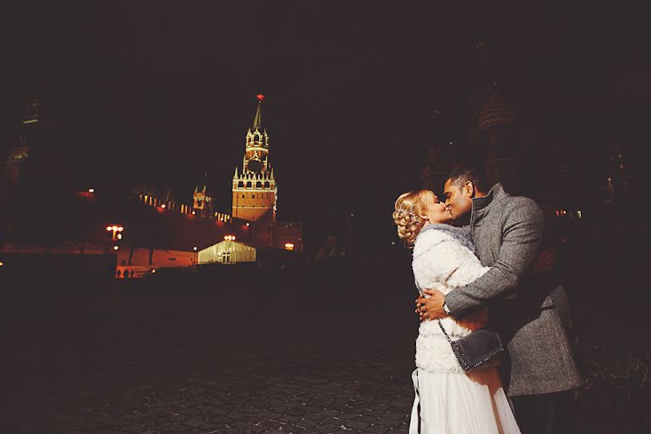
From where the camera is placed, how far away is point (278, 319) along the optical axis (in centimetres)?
1105

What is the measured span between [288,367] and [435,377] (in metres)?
4.16

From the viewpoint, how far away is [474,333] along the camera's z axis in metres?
2.45

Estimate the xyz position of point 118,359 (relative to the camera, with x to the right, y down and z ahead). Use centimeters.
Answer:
(-313, 216, 657)

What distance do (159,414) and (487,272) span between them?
12.1ft

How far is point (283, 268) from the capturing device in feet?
65.2

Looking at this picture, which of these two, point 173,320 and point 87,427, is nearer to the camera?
point 87,427

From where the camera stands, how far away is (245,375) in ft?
19.3

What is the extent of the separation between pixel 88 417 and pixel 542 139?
28.0 m

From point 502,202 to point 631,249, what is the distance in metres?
22.2

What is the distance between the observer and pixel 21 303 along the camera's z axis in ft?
41.8

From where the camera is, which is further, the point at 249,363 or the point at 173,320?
the point at 173,320

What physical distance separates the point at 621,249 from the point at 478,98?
11.3 meters

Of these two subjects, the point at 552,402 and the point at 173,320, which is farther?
the point at 173,320

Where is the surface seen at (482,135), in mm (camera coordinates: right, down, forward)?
(9148, -4790, 25946)

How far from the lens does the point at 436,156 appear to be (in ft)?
85.9

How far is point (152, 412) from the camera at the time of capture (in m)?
4.47

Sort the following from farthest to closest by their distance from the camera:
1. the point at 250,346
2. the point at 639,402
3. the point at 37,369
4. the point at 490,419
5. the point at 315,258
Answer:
the point at 315,258, the point at 250,346, the point at 37,369, the point at 639,402, the point at 490,419

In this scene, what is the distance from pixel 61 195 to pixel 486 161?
44.1 meters

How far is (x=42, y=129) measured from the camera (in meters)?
59.3

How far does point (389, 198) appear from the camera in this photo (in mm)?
30112

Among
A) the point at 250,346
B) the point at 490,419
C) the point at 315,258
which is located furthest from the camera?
the point at 315,258

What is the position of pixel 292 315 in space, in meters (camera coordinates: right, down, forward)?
(-0.90, 2.62, 11.75)
